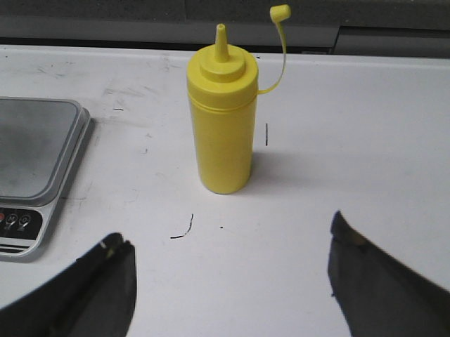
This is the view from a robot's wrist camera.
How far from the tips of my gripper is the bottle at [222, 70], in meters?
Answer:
0.185 meters
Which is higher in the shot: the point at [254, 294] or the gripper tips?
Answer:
The gripper tips
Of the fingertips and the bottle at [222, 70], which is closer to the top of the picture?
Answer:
The bottle at [222, 70]
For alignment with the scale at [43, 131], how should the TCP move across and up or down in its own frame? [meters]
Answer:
Left by 0.217 meters and down by 0.042 meters
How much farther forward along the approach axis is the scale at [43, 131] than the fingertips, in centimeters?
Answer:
29.8 centimeters
